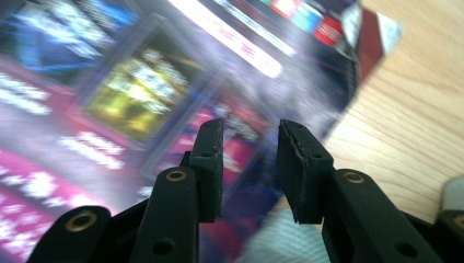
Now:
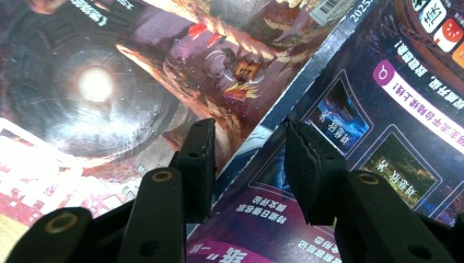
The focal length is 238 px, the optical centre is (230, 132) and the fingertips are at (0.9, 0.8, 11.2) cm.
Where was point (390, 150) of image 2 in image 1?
[158, 40]
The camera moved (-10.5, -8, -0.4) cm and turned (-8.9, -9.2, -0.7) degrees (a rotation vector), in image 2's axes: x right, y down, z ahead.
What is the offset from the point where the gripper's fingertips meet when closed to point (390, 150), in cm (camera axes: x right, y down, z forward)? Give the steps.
In image 1: (158, 40)
Lens distortion: small
Corrected for the turn = (158, 40) rotated by (8.9, 9.2, 0.7) degrees = (196, -2)
Shift in x = 196 − 390 = -194 px
Pixels from centre = 196 − 230 = -34 px
Depth = (focal length × move right − pixels from centre × move ahead) ÷ shift = (238 × (-10.5) − (-34) × (-0.4)) ÷ (-194) = (-2499 − 13.6) ÷ (-194) = -2512.6 ÷ (-194) = 13.0 cm
Right of the camera = (x − centre x) × depth ÷ focal length = (390 − 230) × 13.0 ÷ 238 = 8.7 cm
Down from the camera = (y − centre y) × depth ÷ focal length = (150 − 132) × 13.0 ÷ 238 = 1.0 cm
From the fingertips = (right, down, depth) − fingertips = (8.7, 1.0, 13.0) − (0.9, 0.8, 11.2) = (7.8, 0.2, 1.8) cm
Would closing now pinch that exact spot? no
